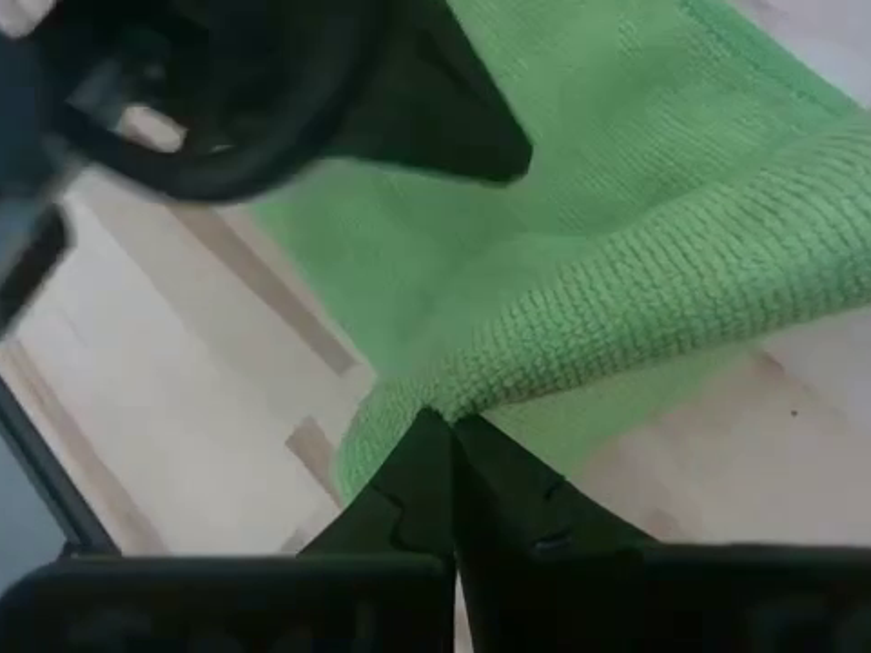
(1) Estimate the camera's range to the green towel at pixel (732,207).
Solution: about 0.113m
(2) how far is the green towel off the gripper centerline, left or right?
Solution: right: 0.057m
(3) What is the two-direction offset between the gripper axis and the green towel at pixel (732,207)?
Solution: right: 0.057m, up: 0.038m
